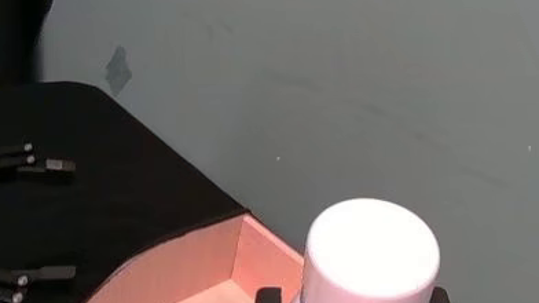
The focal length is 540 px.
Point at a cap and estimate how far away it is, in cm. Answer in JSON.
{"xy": [371, 266], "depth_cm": 13.1}
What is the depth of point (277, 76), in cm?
55.8
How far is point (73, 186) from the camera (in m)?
0.58
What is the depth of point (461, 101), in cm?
42.3
